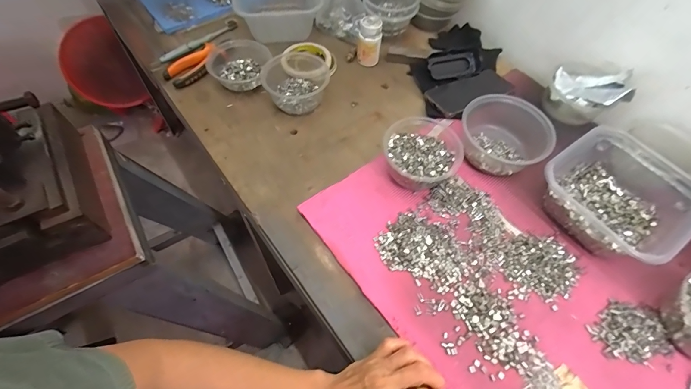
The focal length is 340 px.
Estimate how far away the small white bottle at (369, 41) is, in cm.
66.1
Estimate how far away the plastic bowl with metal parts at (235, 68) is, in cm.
64.5
